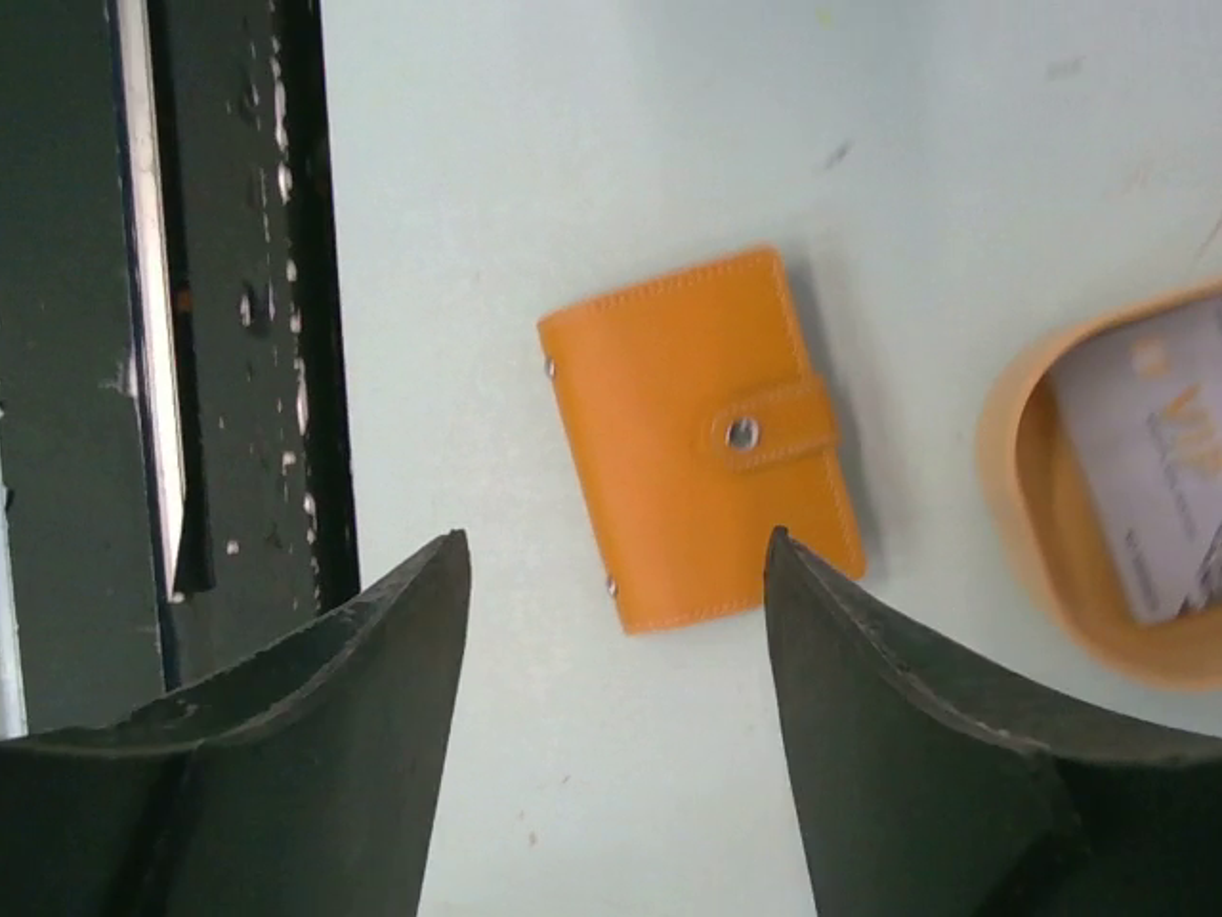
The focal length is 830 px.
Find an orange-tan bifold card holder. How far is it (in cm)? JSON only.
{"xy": [697, 419], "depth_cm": 24.6}
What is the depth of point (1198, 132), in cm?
24.1
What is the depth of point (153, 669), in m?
0.29
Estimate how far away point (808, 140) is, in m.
0.26
